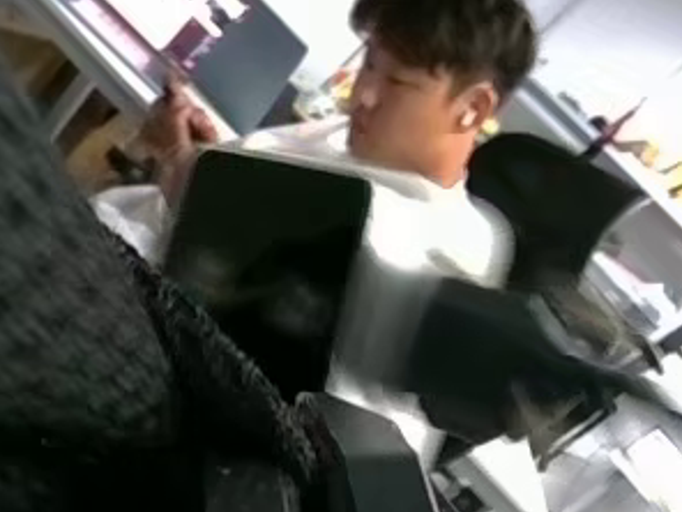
**Question:** Give the depth of the spot at (116, 305) relative to the camera.
(1) 1 inch
(2) 11 inches
(3) 3 inches
(4) 5 inches
**Answer:** (3) 3 inches

**Question:** How far into the scene is the spot at (496, 54), counting from the camera?
(1) 38 inches
(2) 59 inches
**Answer:** (1) 38 inches

**Question:** Tell me how far into the scene the spot at (406, 337) sits, measured from the camera.
(1) 1 inch
(2) 9 inches
(3) 3 inches
(4) 5 inches
**Answer:** (4) 5 inches

